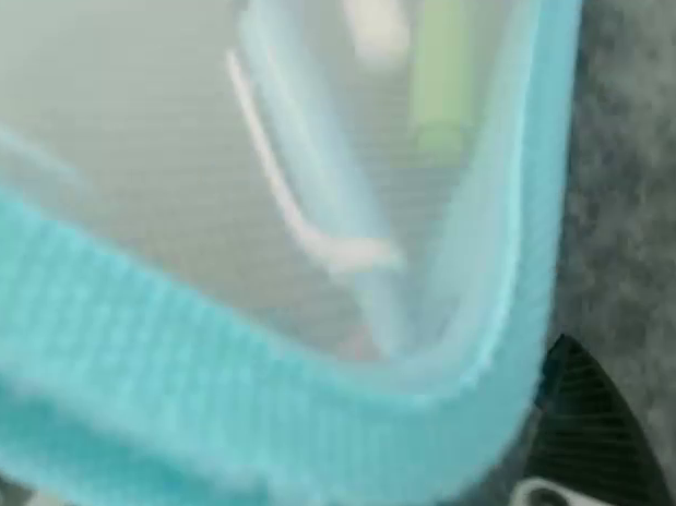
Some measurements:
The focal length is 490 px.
Prompt: If I'm looking through this camera, how far away is the spot at <661, 173> (inches)? Round it. Write numbers in words.
Response: Five inches

Prompt: Taking depth into account, what's the distance between the spot at <607, 248> and the spot at <660, 335> (inches)? Round it. Write numbers in words.
Response: One inch

Prompt: Checking: how far is the spot at <653, 316> from my camera right now (inches)? Round it. Write numbers in words.
Response: Five inches

Prompt: Checking: how far is the spot at <599, 164> from my camera right now (inches)? Round it. Write numbers in words.
Response: Six inches

Prompt: I want to know how far the spot at <607, 248> is from the camera. (Unit: inches) Round it. Write numbers in words.
Response: Five inches

